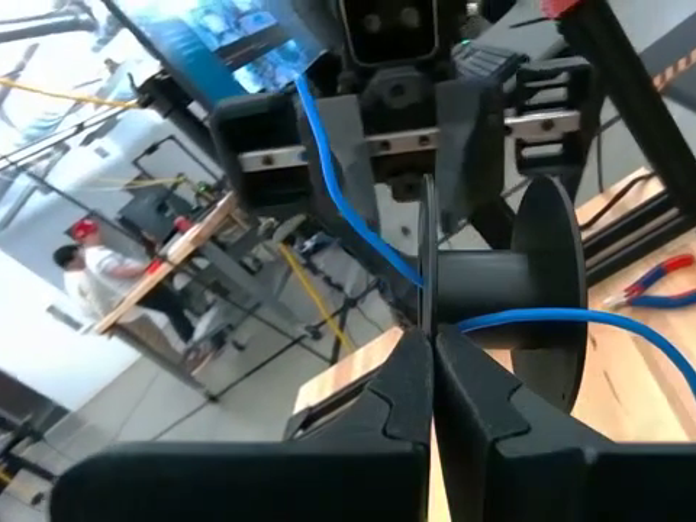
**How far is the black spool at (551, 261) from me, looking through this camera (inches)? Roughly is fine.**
5 inches

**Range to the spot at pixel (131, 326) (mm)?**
3418 millimetres

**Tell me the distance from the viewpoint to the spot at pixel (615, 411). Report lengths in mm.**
441 millimetres

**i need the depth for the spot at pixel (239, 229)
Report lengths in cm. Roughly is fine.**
315 centimetres

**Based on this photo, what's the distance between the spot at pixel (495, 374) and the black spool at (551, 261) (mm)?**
69 millimetres

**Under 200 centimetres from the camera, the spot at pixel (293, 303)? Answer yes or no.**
No

